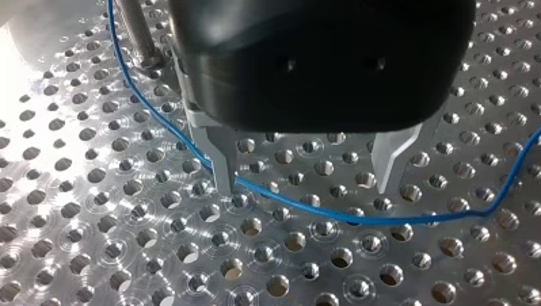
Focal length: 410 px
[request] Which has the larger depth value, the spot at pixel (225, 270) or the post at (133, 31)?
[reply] That would be the post at (133, 31).
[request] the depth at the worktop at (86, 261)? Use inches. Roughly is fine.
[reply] The camera is 7 inches from the worktop at (86, 261).
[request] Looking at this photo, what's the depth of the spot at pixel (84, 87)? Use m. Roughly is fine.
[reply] About 0.24 metres from the camera.
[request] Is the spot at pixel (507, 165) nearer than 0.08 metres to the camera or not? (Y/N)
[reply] N.
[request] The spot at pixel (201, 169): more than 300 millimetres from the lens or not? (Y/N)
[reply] N.
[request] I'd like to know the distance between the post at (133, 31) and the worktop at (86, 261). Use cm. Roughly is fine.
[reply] About 12 centimetres, straight-line.
